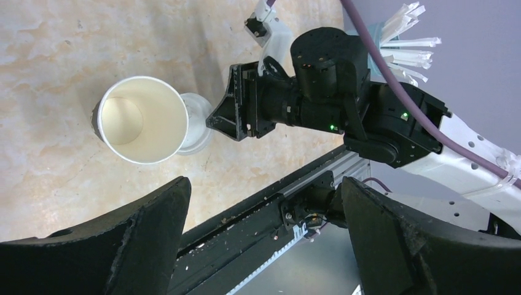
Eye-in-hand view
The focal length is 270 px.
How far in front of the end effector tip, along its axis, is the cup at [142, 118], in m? 0.183 m
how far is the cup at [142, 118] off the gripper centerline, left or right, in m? left 0.169 m
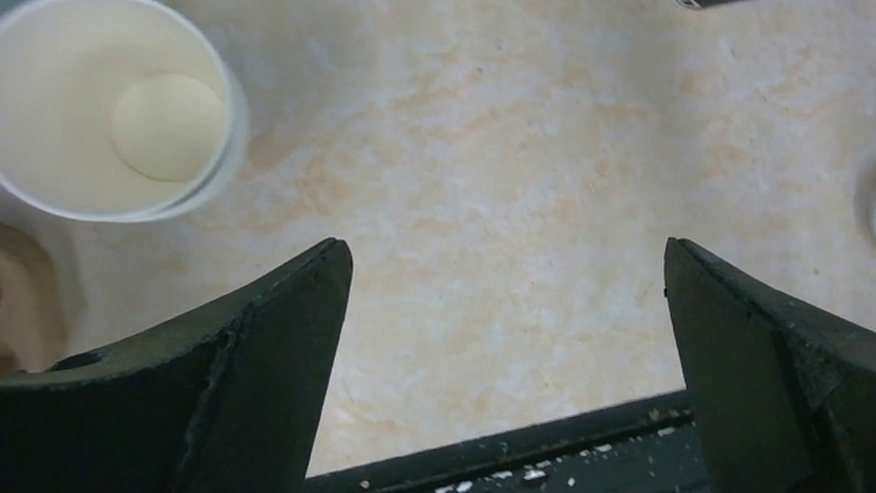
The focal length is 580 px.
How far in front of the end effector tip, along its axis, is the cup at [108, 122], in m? 0.137 m
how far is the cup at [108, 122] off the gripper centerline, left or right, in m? left 0.213 m
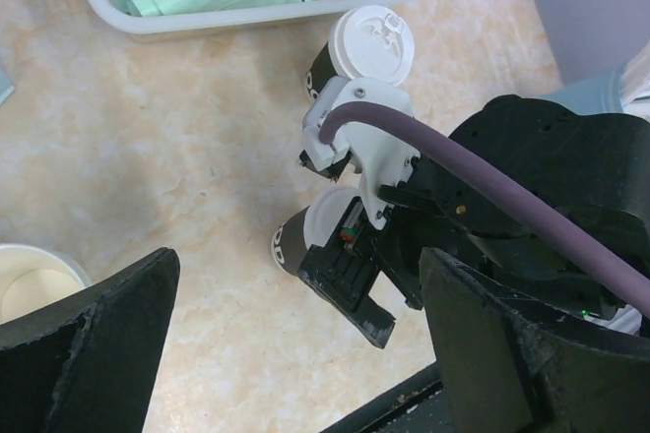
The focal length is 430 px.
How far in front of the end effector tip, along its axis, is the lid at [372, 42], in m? 0.307 m
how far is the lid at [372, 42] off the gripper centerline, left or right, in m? right 0.073 m
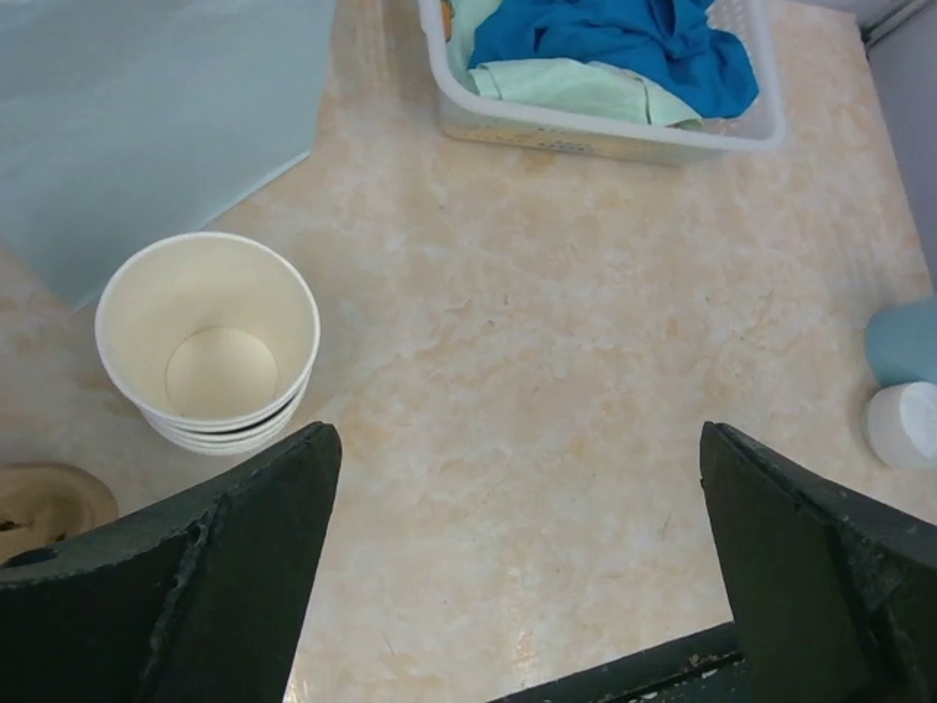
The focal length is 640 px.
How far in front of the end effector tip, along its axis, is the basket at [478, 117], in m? 0.390 m
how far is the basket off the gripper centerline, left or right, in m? left 0.032 m
